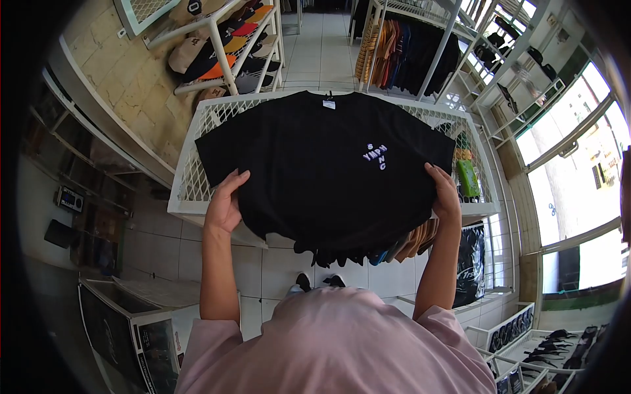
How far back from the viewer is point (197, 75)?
539mm

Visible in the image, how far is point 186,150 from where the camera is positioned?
0.480 meters

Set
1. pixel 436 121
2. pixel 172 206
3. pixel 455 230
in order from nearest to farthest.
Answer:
pixel 455 230 < pixel 172 206 < pixel 436 121

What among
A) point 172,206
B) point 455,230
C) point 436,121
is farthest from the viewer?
point 436,121

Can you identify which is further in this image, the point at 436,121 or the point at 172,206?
the point at 436,121

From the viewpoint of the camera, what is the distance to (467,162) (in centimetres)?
47.1

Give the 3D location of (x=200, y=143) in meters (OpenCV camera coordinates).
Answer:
(-0.363, -0.149, 0.486)

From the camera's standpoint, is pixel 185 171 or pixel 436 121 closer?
pixel 185 171

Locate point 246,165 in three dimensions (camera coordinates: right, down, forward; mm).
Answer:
(-192, -72, 455)

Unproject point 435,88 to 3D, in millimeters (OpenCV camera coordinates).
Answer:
(1094, -1089, 1625)

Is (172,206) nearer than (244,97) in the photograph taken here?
Yes

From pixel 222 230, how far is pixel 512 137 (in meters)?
2.825

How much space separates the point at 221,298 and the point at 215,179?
0.283 m

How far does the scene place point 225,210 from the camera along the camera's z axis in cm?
34.1

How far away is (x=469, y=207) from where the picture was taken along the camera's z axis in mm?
487

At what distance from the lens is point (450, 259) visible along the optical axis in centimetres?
35.6

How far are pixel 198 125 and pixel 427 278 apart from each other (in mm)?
749

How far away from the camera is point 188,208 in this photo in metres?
0.426

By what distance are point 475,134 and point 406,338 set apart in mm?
678

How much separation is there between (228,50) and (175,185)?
63.2 centimetres

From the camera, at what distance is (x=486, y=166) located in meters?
0.518

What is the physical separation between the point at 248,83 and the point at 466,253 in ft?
4.703

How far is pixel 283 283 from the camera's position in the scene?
1379 mm
